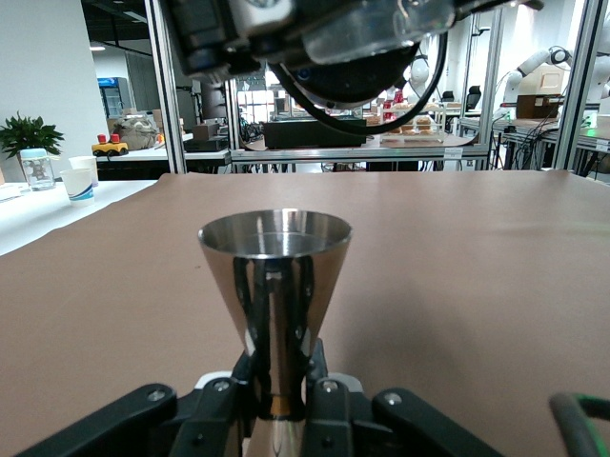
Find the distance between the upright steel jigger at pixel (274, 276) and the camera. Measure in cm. Approximately 10.2 cm.
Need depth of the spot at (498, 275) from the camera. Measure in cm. Approximately 46.4 cm.
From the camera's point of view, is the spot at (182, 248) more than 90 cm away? No.
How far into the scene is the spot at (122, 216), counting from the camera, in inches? Approximately 30.3 in.
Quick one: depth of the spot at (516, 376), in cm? Approximately 29.7 cm.
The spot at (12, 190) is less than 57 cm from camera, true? No.
